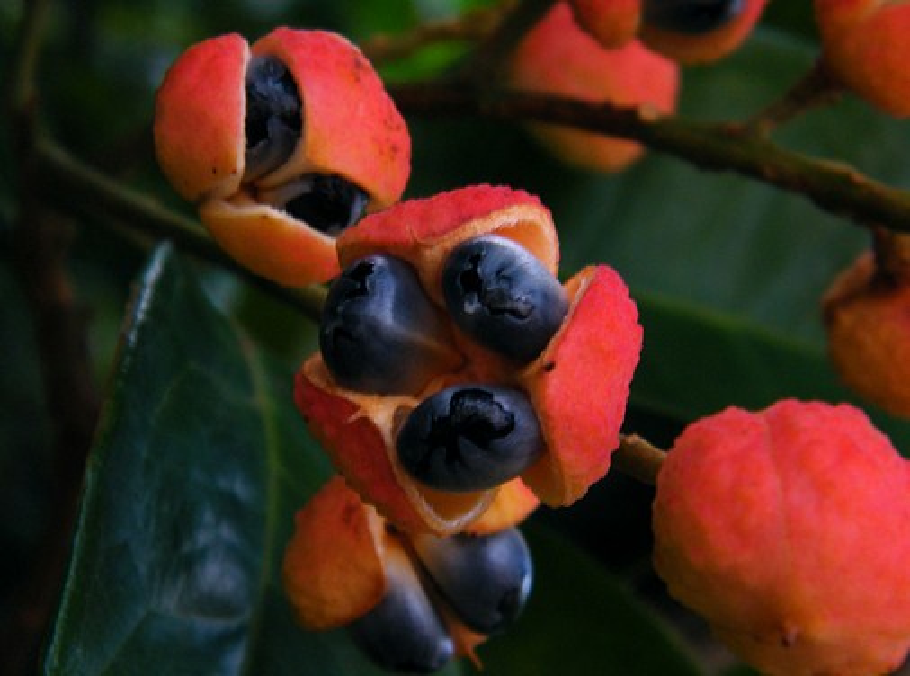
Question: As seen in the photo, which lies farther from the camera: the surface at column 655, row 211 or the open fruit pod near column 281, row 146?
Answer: The surface at column 655, row 211

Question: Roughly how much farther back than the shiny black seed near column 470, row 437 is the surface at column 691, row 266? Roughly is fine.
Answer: 12 cm

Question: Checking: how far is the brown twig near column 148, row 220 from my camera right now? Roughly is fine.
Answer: 23 cm

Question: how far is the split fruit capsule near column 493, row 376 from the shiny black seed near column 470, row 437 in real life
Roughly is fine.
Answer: 1 cm

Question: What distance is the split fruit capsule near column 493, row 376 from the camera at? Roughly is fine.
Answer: 19 cm

